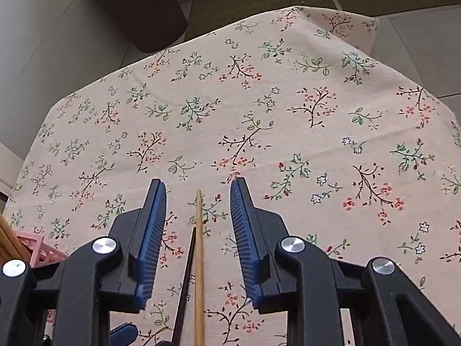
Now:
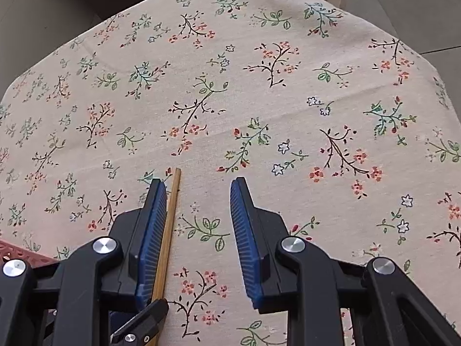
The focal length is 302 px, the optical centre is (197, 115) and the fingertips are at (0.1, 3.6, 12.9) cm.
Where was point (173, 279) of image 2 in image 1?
[217, 292]
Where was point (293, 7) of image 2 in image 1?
[331, 55]
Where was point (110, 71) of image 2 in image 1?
[161, 103]
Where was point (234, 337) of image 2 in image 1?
[271, 344]
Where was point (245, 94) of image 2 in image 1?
[288, 132]
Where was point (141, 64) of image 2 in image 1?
[192, 99]
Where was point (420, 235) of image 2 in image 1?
[434, 256]
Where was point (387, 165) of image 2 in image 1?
[408, 196]
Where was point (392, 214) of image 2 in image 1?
[411, 238]
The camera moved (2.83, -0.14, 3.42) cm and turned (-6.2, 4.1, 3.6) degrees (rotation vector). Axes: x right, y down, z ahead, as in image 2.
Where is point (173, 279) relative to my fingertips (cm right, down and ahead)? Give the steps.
In image 1: (217, 292)
Lens distortion: too large to triangulate
Depth ≈ 20.6 cm
Right of the camera ≈ -1.9 cm
Down from the camera ≈ 12.5 cm
Offset = (right, down, depth) - fingertips = (-1.9, 12.5, 20.6) - (0.1, 3.6, 12.9) = (-2.0, 8.9, 7.7) cm
Between the fingers? no
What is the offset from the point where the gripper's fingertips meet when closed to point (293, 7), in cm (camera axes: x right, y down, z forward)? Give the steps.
In image 1: (331, 55)
Lens distortion: too large to triangulate
Depth ≈ 28.7 cm
Right of the camera ≈ 9.9 cm
Down from the camera ≈ -11.2 cm
Offset = (right, down, depth) - fingertips = (9.9, -11.2, 28.7) - (0.1, 3.6, 12.9) = (9.8, -14.8, 15.8) cm
Between the fingers? no
